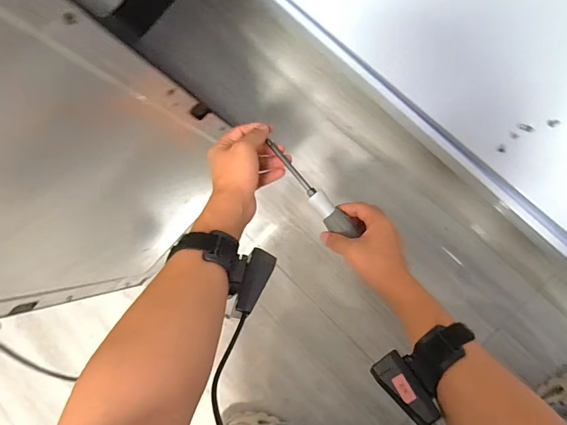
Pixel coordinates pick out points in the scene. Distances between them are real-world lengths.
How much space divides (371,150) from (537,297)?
331 mm

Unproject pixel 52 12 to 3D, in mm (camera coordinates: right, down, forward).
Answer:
(-133, -116, 225)

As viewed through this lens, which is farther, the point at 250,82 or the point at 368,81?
the point at 250,82

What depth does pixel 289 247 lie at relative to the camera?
63.7cm

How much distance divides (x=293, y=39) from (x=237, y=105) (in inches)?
5.83

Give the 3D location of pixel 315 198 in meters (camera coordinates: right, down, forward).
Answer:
(0.040, -0.017, 0.450)

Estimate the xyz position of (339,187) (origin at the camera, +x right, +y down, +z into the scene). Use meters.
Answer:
(0.095, -0.041, 0.620)

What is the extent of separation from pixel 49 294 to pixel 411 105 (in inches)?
19.75

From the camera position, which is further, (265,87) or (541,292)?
(265,87)

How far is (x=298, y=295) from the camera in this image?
24.84 inches

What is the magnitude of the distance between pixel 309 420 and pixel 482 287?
345 millimetres

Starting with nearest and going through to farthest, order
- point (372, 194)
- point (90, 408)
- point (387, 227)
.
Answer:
point (90, 408)
point (387, 227)
point (372, 194)

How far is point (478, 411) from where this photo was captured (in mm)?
306

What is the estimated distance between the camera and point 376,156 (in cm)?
58.7

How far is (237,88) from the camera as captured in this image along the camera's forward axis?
2.155ft

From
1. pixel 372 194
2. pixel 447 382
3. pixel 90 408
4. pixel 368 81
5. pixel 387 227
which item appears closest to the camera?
pixel 90 408

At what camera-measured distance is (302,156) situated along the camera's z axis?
63.0 centimetres

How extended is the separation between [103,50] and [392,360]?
355 millimetres

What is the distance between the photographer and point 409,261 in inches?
23.60

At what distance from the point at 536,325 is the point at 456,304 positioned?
0.112m

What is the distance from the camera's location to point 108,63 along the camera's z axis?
277 mm

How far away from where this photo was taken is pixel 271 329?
2.097 ft

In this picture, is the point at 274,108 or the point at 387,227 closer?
the point at 387,227
